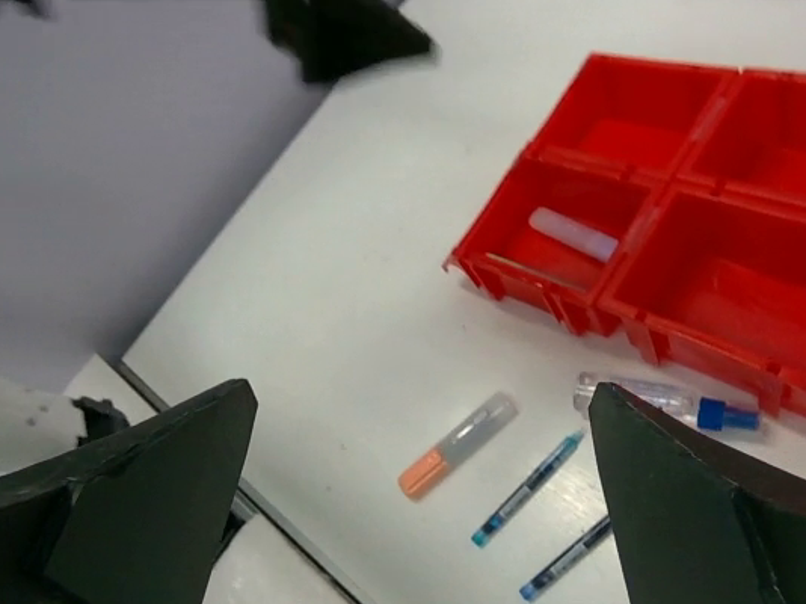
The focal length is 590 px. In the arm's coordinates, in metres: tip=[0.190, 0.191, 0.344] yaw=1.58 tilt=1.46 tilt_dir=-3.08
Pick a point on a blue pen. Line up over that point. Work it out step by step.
Blue pen: pixel (544, 473)
Where the gripper would land: (645, 586)
Error right in the picture ≈ -0.062 m
Error up in the picture ≈ 0.085 m
Picture right, in the arm's axes = (cos(yaw), sin(yaw)) = (cos(1.58), sin(1.58)) = (-0.009, 1.000)
Picture up, in the arm's axes = (-sin(yaw), cos(yaw)) = (-1.000, -0.009)
Move = error right × picture right + error up × picture up = -0.062 × (-0.009, 1.000) + 0.085 × (-1.000, -0.009) = (-0.084, -0.063) m
Target = tip + move = (0.190, 0.191) + (-0.084, -0.063) = (0.106, 0.128) m
Distance to move = √((-0.084)² + (-0.063)²) = 0.105 m
Lined up before moving (within 0.02 m)? 0.105 ≥ 0.02, so no
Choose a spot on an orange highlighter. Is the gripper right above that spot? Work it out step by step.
Orange highlighter: pixel (497, 412)
Where the gripper would land: (645, 586)
Error right in the picture ≈ -0.097 m
Error up in the picture ≈ 0.140 m
Picture right, in the arm's axes = (cos(yaw), sin(yaw)) = (cos(1.58), sin(1.58)) = (-0.009, 1.000)
Picture up, in the arm's axes = (-sin(yaw), cos(yaw)) = (-1.000, -0.009)
Move = error right × picture right + error up × picture up = -0.097 × (-0.009, 1.000) + 0.140 × (-1.000, -0.009) = (-0.139, -0.098) m
Target = tip + move = (0.190, 0.191) + (-0.139, -0.098) = (0.051, 0.093) m
Distance to move = √((-0.139)² + (-0.098)²) = 0.170 m
Lined up (within 0.02 m)? 0.170 ≥ 0.02, so no
